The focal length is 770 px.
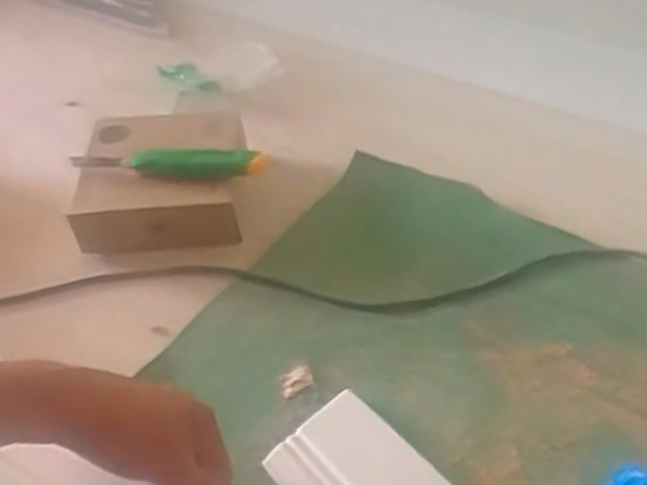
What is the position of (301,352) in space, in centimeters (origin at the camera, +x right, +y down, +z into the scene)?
(-2.0, 10.2, 71.2)

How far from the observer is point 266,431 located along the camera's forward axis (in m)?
0.641

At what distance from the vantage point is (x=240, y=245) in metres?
0.840

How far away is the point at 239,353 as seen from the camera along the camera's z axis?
2.344ft

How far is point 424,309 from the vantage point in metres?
0.737

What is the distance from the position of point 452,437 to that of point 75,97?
0.727 metres

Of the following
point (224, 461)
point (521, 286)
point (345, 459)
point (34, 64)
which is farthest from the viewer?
point (34, 64)

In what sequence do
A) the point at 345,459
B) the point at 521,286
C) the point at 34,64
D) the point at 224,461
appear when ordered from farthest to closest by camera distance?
the point at 34,64
the point at 521,286
the point at 345,459
the point at 224,461

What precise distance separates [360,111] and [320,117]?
55mm

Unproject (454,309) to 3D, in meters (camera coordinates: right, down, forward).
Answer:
(0.125, 0.064, 0.729)

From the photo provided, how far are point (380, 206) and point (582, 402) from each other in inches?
11.61

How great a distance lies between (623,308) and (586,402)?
0.416 ft

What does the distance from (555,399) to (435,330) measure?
127mm

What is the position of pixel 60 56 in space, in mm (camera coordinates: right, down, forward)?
(-376, -266, 1111)

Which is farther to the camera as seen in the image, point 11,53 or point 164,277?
point 11,53

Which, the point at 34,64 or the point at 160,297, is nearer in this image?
the point at 160,297

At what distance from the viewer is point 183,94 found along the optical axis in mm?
1005

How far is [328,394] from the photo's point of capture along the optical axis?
66.7cm

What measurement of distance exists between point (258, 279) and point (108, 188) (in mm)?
184

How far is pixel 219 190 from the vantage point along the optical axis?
0.802 meters

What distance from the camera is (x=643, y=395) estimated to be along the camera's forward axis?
25.40 inches

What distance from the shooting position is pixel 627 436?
618mm
